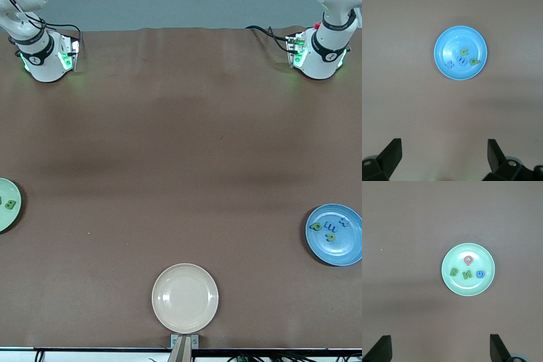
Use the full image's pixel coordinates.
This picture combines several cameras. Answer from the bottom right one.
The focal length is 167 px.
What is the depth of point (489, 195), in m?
0.609
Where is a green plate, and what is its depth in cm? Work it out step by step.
Pixel: (468, 269)
Endpoints: (441, 269), (495, 269)
Span in the image = 495 - 441 = 54 px
True span ≈ 20.1 cm
Depth = focal length × true span / span in the image = 167 × 20.1 / 54 = 62.2 cm
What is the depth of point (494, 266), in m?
0.643
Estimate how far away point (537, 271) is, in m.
0.645
